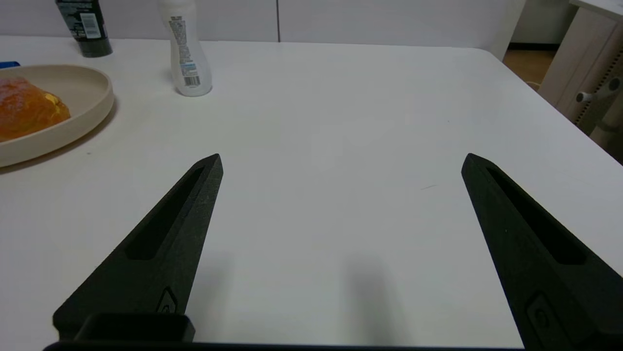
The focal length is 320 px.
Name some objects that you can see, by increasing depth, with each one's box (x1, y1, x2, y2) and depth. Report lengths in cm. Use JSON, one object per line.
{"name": "orange bread roll", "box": [0, 78, 70, 142], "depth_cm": 30.6}
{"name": "white plastic bottle", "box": [159, 0, 212, 97], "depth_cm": 40.3}
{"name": "beige plate", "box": [0, 65, 114, 167], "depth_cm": 40.7}
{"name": "black tube", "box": [55, 0, 112, 58], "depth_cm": 49.7}

